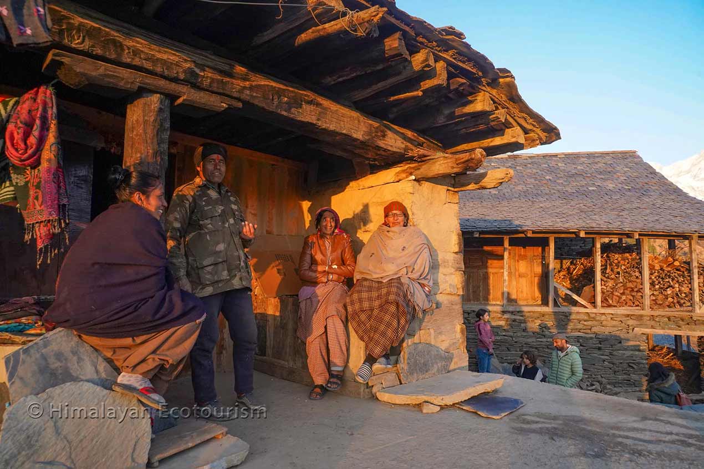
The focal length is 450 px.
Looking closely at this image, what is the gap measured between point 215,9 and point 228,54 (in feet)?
2.08

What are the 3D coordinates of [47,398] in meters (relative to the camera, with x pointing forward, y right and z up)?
(2.00, -1.35, -0.72)

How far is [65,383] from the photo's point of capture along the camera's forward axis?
2.09 metres

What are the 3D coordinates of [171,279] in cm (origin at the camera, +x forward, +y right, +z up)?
(259, -103, -26)

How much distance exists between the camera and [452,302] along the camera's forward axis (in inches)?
208

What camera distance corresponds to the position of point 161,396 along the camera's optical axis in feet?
7.91

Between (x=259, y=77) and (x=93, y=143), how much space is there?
1708mm

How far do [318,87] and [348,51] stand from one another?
1.86 ft

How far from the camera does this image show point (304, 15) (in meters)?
3.14

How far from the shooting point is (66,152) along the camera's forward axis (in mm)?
3873

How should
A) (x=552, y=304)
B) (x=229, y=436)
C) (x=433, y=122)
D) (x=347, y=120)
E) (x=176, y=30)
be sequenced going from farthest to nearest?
(x=552, y=304) → (x=433, y=122) → (x=347, y=120) → (x=176, y=30) → (x=229, y=436)

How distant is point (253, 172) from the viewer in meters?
5.41

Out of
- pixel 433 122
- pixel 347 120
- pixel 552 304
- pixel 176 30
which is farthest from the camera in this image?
pixel 552 304

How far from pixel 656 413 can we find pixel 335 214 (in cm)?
343

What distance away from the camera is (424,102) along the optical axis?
457 cm

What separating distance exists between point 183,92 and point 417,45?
197cm

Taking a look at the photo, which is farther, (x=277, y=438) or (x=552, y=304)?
(x=552, y=304)

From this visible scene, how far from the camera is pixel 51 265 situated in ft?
12.8

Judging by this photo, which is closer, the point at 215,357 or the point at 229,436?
the point at 229,436

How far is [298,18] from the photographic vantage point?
318 cm

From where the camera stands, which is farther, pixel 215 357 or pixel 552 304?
pixel 552 304

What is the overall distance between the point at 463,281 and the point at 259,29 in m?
3.62

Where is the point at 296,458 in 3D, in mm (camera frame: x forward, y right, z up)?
(2707, -333, -1339)
